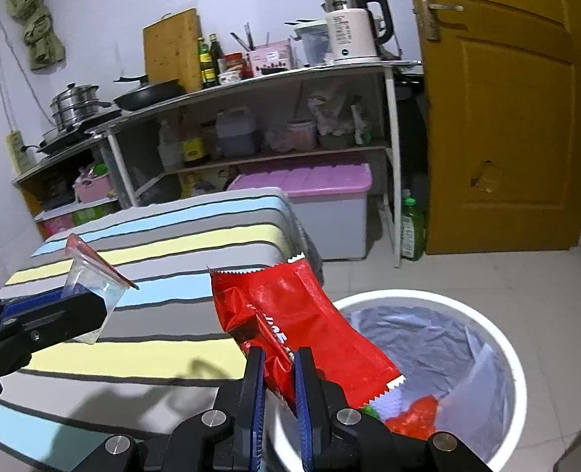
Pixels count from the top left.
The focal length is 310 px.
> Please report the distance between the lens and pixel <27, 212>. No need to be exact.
approximately 123cm
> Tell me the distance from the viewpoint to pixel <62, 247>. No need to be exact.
approximately 54cm
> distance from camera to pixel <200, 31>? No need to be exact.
approximately 118cm
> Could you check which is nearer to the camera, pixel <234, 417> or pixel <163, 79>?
pixel <234, 417>
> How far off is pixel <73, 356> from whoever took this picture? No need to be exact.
approximately 26cm
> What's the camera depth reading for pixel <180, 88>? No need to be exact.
approximately 121cm
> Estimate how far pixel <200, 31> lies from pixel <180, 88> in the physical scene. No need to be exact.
approximately 31cm
